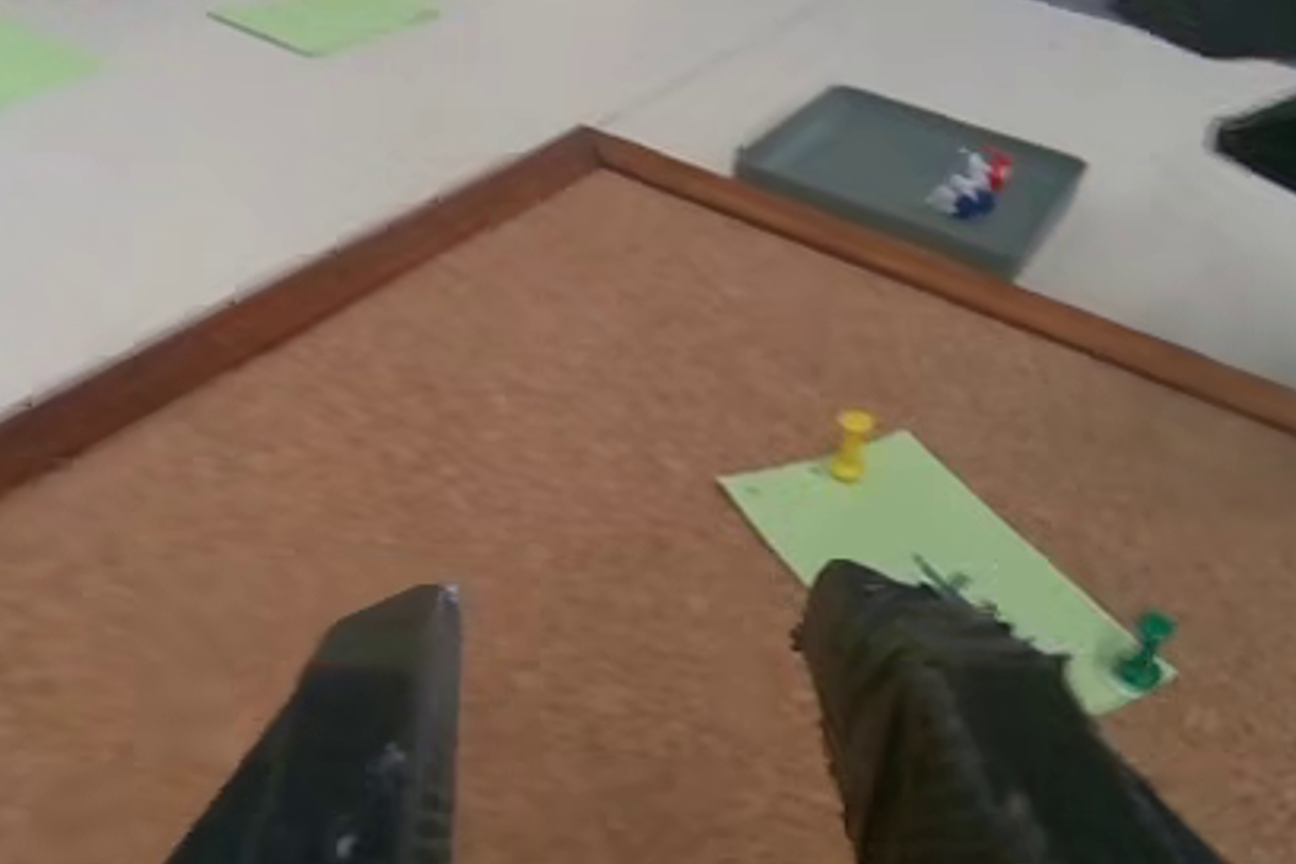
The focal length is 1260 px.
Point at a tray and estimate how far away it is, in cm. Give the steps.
Location: (903, 173)
Edge pixels: (782, 121), (1053, 224)
Size in the image = √((1053 - 782)² + (224 - 121)²) = 290 px
Physical size ≈ 9.2 cm
Distance = focal length × physical size / size in the image = 1260 × 9.2 / 290 = 40.0 cm
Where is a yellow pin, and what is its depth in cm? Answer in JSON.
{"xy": [849, 446], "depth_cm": 24.8}
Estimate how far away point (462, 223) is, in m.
0.32
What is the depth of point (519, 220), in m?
0.33
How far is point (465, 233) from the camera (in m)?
0.31
